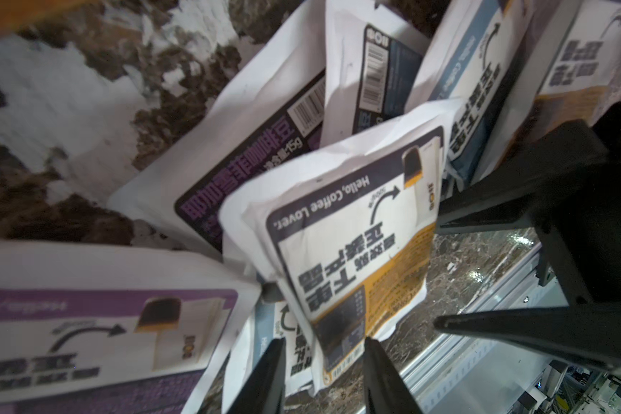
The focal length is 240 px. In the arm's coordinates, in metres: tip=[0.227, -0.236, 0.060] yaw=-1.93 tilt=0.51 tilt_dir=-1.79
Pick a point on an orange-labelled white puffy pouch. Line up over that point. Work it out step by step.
Orange-labelled white puffy pouch: pixel (347, 254)
Going straight down, the gripper lands at: (287, 287)
Error right in the picture ~ 0.011 m
Error up in the picture ~ 0.037 m
Picture right, in the arm's axes = (cos(yaw), sin(yaw)) = (cos(-1.93), sin(-1.93)) = (-0.352, -0.936)
Picture up, in the arm's axes = (-sin(yaw), cos(yaw)) = (0.936, -0.352)
Move = error right * picture right + error up * picture up = 0.011 * (-0.352, -0.936) + 0.037 * (0.936, -0.352) = (0.031, -0.023) m
Target = tip + move = (0.227, -0.236) + (0.031, -0.023) = (0.258, -0.259) m
Distance to move = sqrt(0.031**2 + (-0.023)**2) = 0.039 m
Lined up to begin with (within 0.02 m)? 0.039 >= 0.02, so no
